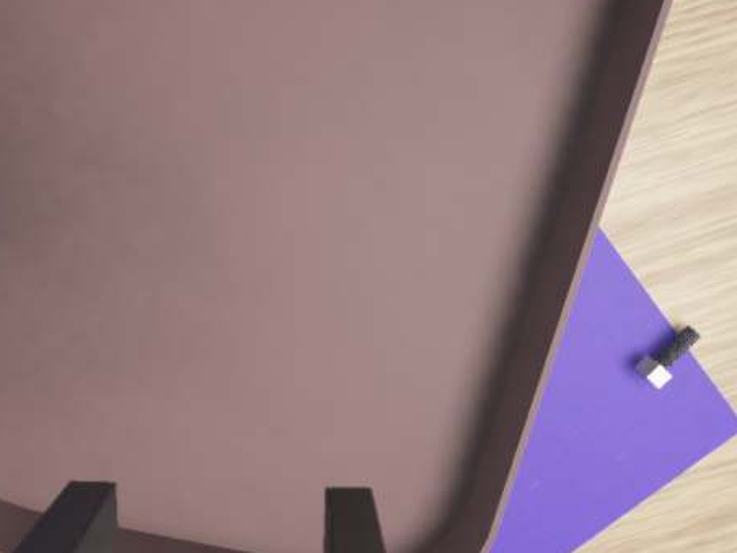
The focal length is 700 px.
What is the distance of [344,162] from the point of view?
273 mm

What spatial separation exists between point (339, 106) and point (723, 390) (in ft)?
0.67

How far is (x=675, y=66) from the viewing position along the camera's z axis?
0.917 feet

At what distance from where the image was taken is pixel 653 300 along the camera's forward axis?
0.30 meters

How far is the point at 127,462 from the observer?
29.0 centimetres

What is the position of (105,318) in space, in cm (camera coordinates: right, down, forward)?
(-10.6, 1.7, 27.7)

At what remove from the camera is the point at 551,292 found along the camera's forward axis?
0.27 m

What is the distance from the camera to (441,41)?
0.875 feet

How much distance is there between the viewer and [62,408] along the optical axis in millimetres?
283

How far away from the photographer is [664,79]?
280mm

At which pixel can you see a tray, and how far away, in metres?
[256,221], 0.274 metres

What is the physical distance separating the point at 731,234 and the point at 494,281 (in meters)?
0.10

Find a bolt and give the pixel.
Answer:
[667,358]

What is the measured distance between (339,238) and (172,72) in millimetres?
89

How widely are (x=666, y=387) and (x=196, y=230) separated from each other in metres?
0.21

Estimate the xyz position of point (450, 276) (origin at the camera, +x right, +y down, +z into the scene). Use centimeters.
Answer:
(3.3, 0.0, 28.6)
